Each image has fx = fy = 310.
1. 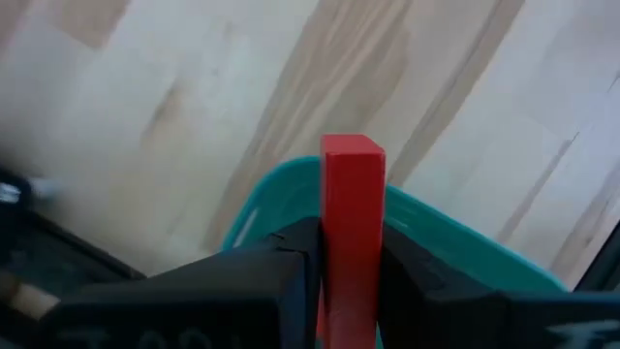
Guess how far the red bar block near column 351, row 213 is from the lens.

about 3.1 inches

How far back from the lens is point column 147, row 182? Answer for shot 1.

about 7.3 inches

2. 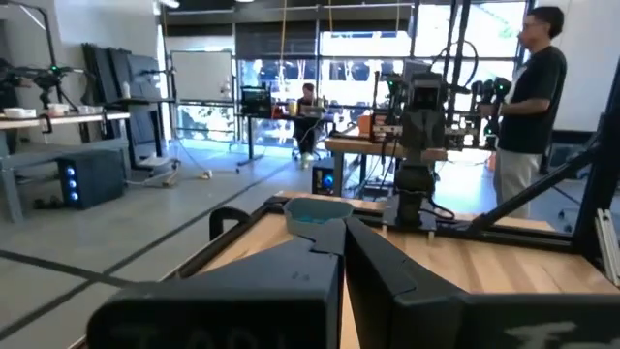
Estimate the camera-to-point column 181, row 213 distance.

about 118.0 inches

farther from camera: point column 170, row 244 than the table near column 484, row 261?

yes

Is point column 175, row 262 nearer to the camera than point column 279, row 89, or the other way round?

point column 175, row 262

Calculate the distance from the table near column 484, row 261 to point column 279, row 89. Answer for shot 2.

about 183.3 inches

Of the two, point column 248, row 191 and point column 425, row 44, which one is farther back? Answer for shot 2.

point column 425, row 44

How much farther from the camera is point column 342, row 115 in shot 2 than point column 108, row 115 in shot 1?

172.3 inches

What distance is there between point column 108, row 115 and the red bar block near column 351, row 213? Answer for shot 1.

about 6.8 inches

